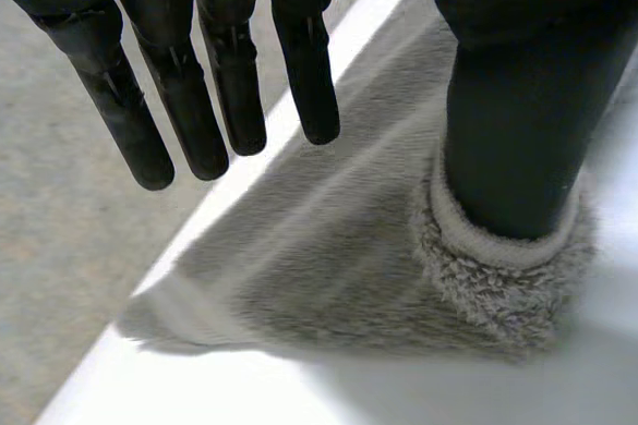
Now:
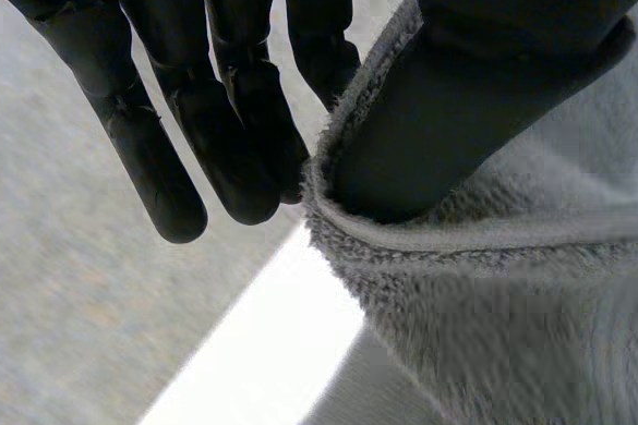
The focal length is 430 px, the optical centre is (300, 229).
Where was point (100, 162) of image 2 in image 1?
[2, 68]
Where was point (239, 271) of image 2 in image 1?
[181, 197]
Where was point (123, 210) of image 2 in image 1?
[37, 127]
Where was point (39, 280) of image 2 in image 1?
out of view
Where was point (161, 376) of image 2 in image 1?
[98, 316]
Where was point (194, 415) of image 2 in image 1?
[131, 349]
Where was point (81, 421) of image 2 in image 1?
[4, 369]
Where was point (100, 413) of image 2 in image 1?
[28, 359]
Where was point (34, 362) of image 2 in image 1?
out of view
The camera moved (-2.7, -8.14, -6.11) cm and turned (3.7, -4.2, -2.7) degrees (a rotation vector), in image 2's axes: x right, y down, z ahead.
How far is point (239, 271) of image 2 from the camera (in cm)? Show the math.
Match in image 1: (181, 197)
Lens distortion: small
Without the rotation = (181, 197) rotated by (-3.7, 4.2, 2.7) degrees = (216, 220)
Parallax in y = 220 - 271 = -51 px
Pixels from centre = 220 - 229 = -9 px
Depth = (focal length × move down - pixels from centre × move ahead) / parallax = (430 × (-8.14) - (-9) × (-6.11)) / (-51) = (-3500.2 - 54.99) / (-51) = -3555.19 / (-51) = 69.7 cm
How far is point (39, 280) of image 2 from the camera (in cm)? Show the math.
Match in image 1: out of view, so can't triangulate
Estimated depth ≈ 59.0 cm
